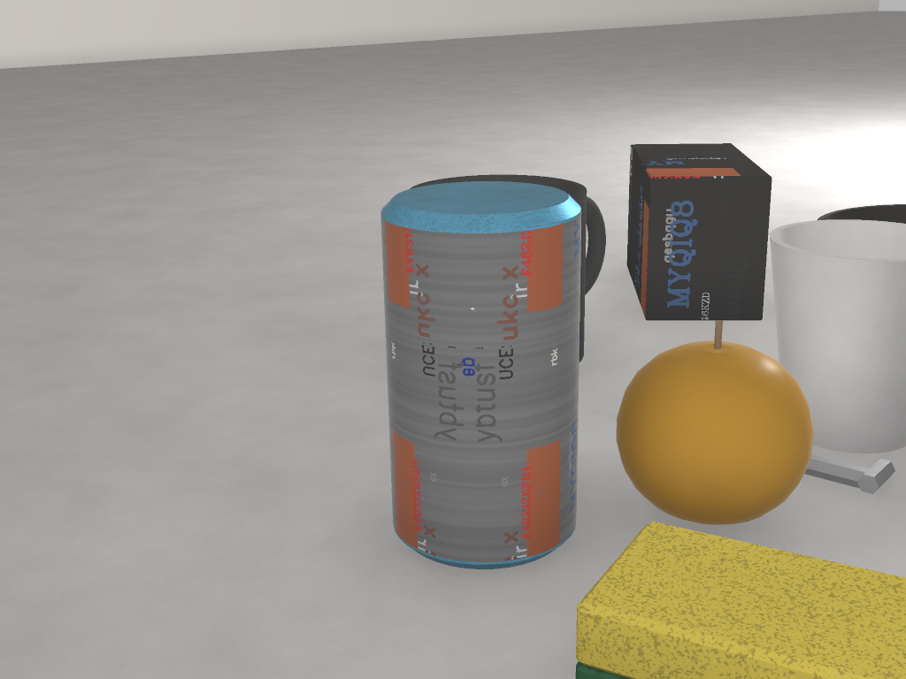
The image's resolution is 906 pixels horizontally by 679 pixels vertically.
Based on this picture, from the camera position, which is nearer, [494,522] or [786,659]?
[786,659]

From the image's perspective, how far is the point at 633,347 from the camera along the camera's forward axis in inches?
23.74

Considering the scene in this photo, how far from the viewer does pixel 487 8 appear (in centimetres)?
360.9

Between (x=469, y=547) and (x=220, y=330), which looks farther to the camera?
(x=220, y=330)

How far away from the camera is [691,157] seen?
68.4 centimetres

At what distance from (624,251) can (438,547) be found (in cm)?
46.9

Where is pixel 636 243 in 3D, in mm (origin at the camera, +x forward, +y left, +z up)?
(700, -114, 60)

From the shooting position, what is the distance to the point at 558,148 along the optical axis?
4.221 ft

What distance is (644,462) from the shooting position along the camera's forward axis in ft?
1.280

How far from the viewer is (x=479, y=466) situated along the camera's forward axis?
0.364 m

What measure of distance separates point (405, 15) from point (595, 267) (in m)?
2.940

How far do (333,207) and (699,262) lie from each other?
0.433m

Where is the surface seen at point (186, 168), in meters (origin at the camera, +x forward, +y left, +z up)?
(1.204, 0.286, 0.183)

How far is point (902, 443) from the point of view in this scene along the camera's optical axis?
469 mm

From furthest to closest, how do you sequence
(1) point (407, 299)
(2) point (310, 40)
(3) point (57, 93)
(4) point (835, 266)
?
(2) point (310, 40)
(3) point (57, 93)
(4) point (835, 266)
(1) point (407, 299)

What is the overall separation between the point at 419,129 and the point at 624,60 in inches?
47.68

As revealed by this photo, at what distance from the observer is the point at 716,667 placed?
29.3cm
